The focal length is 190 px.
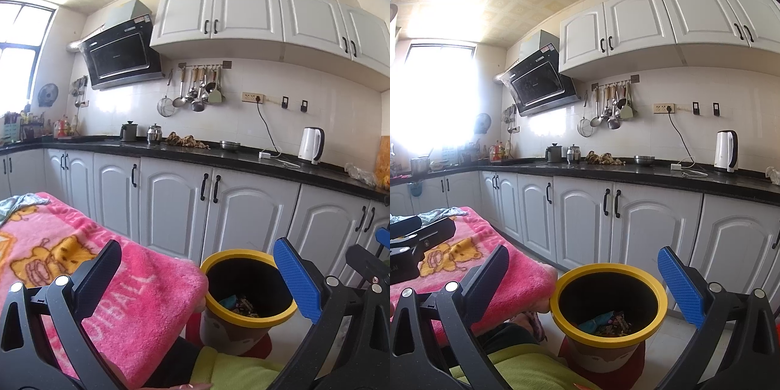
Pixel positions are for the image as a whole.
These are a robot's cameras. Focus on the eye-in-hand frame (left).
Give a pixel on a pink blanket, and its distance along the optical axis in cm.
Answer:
(73, 256), 33.3 cm

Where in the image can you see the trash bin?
[248, 317]

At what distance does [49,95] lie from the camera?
1.498m

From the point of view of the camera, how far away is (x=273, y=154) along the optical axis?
1.112 metres

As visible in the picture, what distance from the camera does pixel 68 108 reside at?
1.811 meters

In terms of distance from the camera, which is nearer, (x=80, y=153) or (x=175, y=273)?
(x=175, y=273)

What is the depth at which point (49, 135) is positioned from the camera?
1539 mm

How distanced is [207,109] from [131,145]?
0.648m

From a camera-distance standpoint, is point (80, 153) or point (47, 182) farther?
point (47, 182)

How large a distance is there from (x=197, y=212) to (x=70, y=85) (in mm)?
2369

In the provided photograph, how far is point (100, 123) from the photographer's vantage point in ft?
5.475

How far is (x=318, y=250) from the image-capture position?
2.388ft

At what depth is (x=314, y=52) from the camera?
2.294 ft

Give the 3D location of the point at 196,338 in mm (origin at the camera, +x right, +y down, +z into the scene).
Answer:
(7, 462, 468)

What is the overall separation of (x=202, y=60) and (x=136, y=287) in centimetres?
152.0

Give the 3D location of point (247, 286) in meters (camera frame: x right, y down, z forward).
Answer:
(0.168, 0.297, 0.539)

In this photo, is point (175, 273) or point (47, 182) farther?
point (47, 182)

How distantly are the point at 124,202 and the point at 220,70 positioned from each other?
1154 millimetres

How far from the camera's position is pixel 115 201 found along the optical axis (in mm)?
1088
